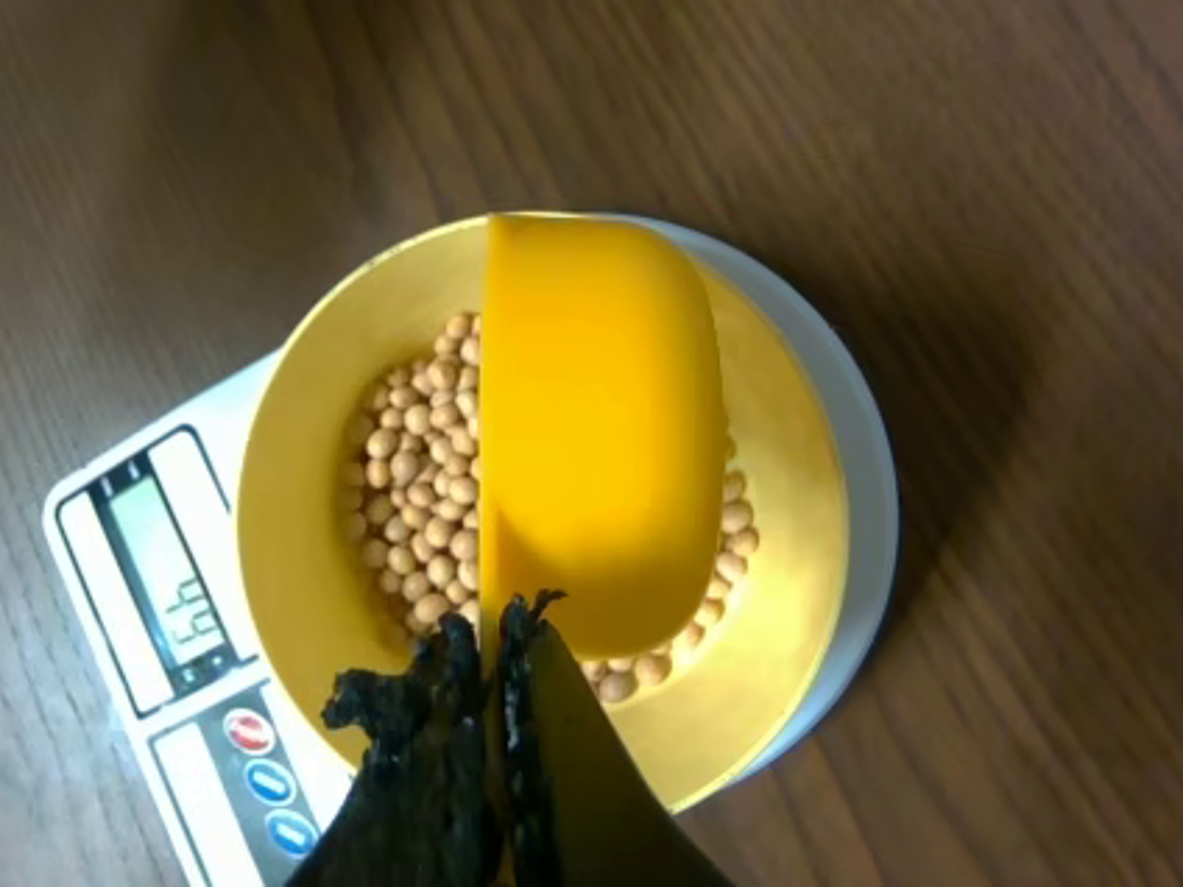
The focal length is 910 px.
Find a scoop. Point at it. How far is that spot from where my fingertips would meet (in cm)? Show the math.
Where the fingertips would meet: at (461, 712), depth ≈ 9.5 cm
Scoop: at (598, 375), depth ≈ 11.7 cm
Ahead = object depth - fingertip depth = 11.7 - 9.5 = 2.2 cm
Right of the fingertips ≈ 1.8 cm
Down from the fingertips ≈ -3.5 cm
Straight-line distance = √(ahead² + right² + down²) = √(2.2² + 1.8² + (-3.5)²) = 4.5 cm
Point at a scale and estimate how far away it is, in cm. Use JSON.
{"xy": [244, 774], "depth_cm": 24.5}
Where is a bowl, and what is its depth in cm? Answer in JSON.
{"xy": [698, 723], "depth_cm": 17.8}
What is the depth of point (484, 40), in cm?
27.2
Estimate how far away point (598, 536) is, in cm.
11.4
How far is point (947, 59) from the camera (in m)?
0.246
